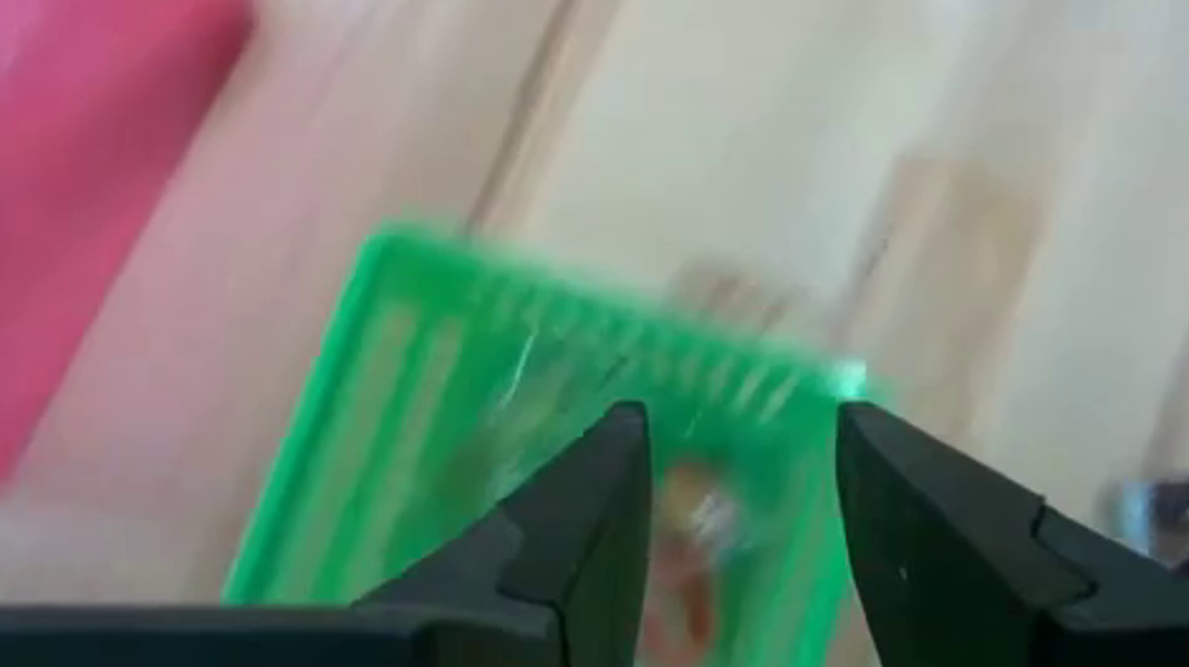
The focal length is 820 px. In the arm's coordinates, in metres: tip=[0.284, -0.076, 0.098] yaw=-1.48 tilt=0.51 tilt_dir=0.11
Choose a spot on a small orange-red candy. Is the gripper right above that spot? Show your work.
Small orange-red candy: pixel (677, 567)
Where the gripper would land: (722, 433)
Gap right in the image ≈ -0.010 m
Gap up in the image ≈ -0.031 m
Image right, in the arm's axes = (cos(yaw), sin(yaw)) = (cos(-1.48), sin(-1.48)) = (0.091, -0.996)
Image up, in the arm's axes = (-sin(yaw), cos(yaw)) = (0.996, 0.091)
Move = gap right · image right + gap up · image up = -0.010 · (0.091, -0.996) + (-0.031) · (0.996, 0.091) = (-0.032, 0.007) m
Goal = tip + move = (0.284, -0.076) + (-0.032, 0.007) = (0.252, -0.069) m
Distance to move = √((-0.032)² + 0.007²) = 0.033 m
Lined up (within 0.02 m)? 0.033 ≥ 0.02, so no
